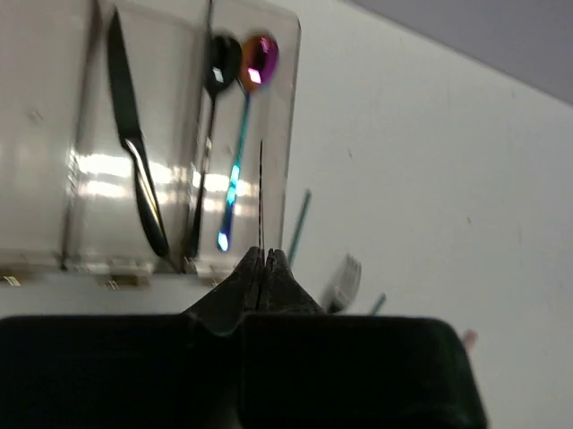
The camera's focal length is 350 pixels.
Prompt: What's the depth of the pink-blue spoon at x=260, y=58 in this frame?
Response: approximately 0.325m

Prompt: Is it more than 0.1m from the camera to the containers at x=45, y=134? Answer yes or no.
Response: yes

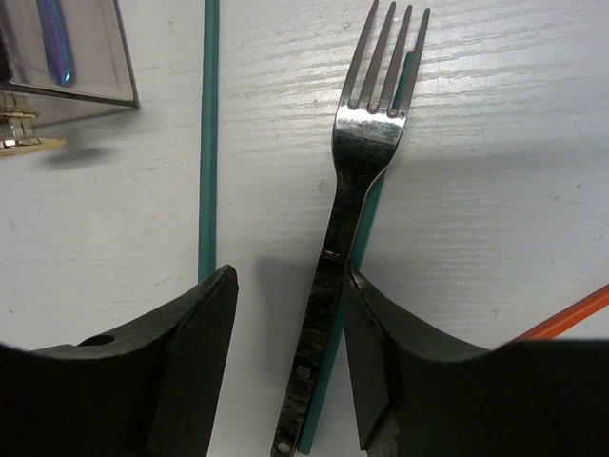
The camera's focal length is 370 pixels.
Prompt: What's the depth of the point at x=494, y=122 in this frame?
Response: approximately 0.141m

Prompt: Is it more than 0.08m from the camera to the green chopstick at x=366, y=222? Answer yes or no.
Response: yes

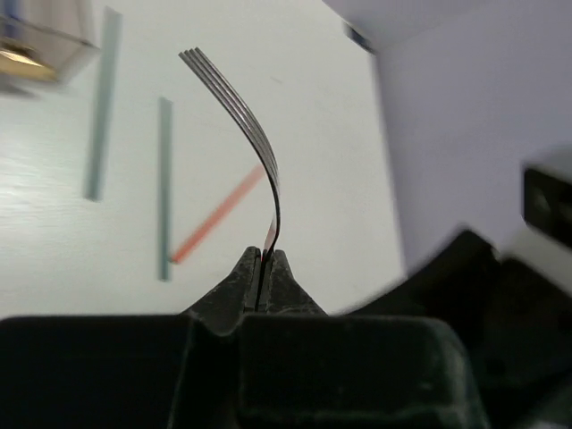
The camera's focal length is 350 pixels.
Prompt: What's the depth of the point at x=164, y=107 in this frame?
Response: approximately 0.369m

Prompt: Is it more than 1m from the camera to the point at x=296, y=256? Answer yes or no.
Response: no

